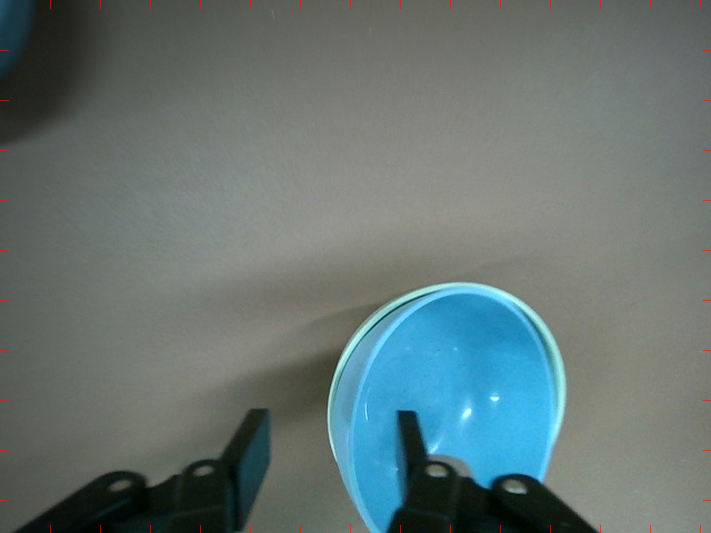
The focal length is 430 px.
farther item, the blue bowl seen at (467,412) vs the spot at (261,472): The blue bowl seen at (467,412).
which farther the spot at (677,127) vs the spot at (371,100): The spot at (677,127).
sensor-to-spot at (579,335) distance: 11.8 in.
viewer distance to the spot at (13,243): 9.0 in.
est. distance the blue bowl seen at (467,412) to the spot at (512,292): 3.3 in.
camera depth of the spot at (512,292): 11.3 in.
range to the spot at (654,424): 12.6 in.
